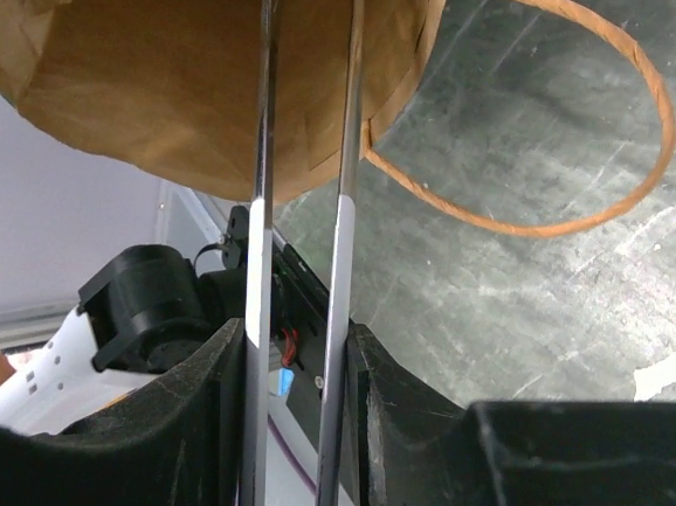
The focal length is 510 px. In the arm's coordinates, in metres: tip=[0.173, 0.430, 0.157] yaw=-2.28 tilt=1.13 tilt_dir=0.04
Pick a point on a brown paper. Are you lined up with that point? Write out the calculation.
Brown paper: pixel (167, 109)
Spot straight below the gripper: (570, 283)
Offset right in the picture ≈ -0.091 m
Offset up in the picture ≈ 0.076 m
Picture right, in the arm's axes = (cos(yaw), sin(yaw)) = (cos(-2.28), sin(-2.28)) = (-0.651, -0.759)
Picture up, in the arm's axes = (-sin(yaw), cos(yaw)) = (0.759, -0.651)
Move = offset right × picture right + offset up × picture up = -0.091 × (-0.651, -0.759) + 0.076 × (0.759, -0.651) = (0.117, 0.020) m
Target = tip + move = (0.173, 0.430) + (0.117, 0.020) = (0.290, 0.450) m
Length of the move = √(0.117² + 0.020²) = 0.119 m
Lined up (within 0.02 m)? 0.119 ≥ 0.02, so no
